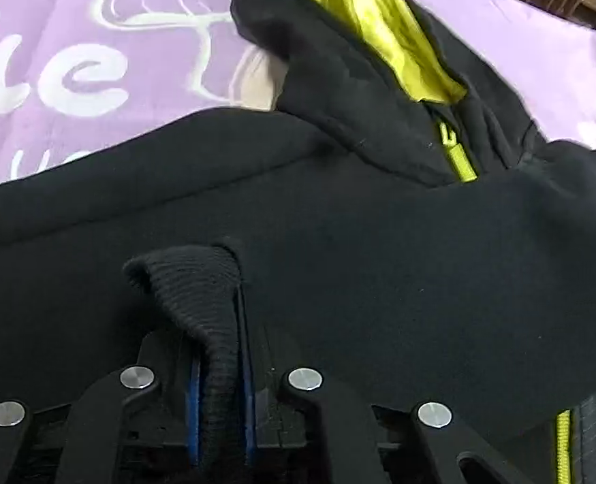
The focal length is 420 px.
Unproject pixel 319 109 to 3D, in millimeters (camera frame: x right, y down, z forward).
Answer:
(11, -62, 191)

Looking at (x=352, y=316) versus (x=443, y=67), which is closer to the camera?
(x=352, y=316)

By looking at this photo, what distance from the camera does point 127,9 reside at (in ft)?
0.739

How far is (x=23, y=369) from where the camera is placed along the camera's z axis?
0.099 meters

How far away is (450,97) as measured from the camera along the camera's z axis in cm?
22.9

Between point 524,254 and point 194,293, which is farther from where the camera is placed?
point 524,254

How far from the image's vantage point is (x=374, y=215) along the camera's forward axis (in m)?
0.156

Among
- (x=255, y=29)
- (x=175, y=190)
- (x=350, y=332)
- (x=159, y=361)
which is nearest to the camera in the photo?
(x=159, y=361)

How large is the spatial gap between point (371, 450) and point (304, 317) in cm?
6.6

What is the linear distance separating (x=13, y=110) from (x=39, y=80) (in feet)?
0.082

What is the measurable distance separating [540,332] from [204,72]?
0.677ft

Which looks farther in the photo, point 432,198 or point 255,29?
point 255,29

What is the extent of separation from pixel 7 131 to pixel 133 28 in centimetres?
10.8

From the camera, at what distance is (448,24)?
13.31 inches

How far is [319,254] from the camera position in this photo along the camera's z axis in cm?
14.3

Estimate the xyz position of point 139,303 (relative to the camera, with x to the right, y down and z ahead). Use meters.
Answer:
(-0.048, 0.020, 0.122)

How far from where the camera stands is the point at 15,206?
0.412 ft

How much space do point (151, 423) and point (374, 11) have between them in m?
0.262

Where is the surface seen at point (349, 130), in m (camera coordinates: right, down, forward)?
(0.025, -0.051, 0.188)

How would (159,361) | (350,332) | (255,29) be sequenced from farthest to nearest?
1. (255,29)
2. (350,332)
3. (159,361)

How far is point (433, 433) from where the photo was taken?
70 millimetres

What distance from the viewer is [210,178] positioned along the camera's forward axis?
0.518 feet
